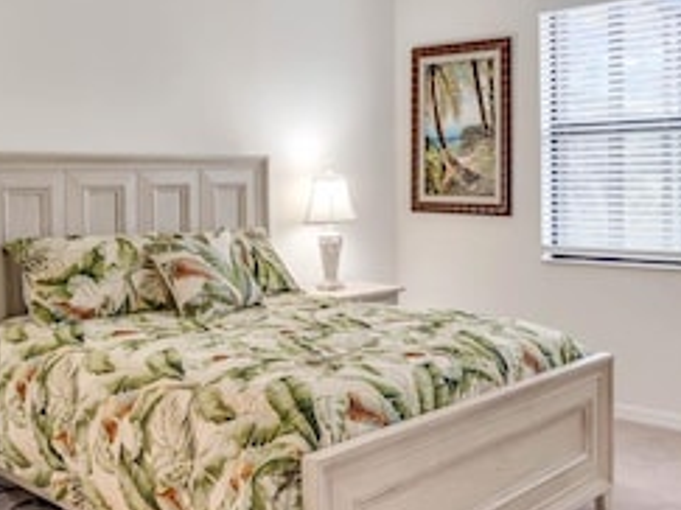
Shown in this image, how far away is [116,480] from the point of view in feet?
8.61

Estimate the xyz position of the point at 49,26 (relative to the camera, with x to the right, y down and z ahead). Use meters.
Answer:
(-1.26, -1.00, 3.75)

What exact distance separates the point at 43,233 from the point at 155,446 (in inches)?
62.8

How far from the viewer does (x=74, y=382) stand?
289cm

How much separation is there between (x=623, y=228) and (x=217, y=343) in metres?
2.47

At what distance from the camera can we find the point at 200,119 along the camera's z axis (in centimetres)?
437

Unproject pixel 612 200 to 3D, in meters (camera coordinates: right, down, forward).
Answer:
(1.47, -0.30, 4.46)

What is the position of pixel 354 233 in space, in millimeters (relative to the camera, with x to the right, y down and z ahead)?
(99, -141, 5225)

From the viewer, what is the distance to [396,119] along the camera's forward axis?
212 inches

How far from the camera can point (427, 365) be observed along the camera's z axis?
2569 millimetres

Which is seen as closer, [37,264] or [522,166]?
[37,264]

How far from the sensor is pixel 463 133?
506cm

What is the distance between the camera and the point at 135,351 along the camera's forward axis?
2.85 metres

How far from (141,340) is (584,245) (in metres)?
2.59

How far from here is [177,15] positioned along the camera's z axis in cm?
424

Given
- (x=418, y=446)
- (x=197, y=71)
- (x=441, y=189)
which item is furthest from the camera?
(x=441, y=189)

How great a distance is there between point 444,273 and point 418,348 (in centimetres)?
254

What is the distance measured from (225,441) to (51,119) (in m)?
2.11

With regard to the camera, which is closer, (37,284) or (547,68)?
(37,284)

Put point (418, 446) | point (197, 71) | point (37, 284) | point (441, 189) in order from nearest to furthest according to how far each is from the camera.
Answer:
point (418, 446)
point (37, 284)
point (197, 71)
point (441, 189)

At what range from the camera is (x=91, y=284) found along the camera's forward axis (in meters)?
3.45

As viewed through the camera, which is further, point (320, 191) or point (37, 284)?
point (320, 191)

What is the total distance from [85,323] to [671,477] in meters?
2.46
